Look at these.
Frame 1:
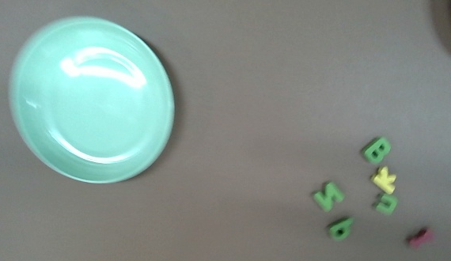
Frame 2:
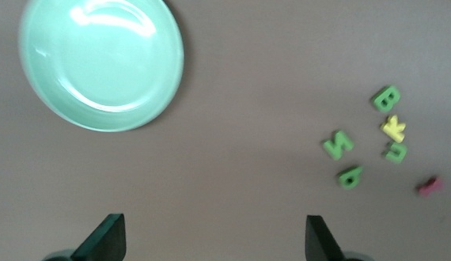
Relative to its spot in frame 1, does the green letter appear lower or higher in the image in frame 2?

Higher.

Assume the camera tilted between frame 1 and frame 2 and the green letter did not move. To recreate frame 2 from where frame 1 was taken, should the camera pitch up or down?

Down.

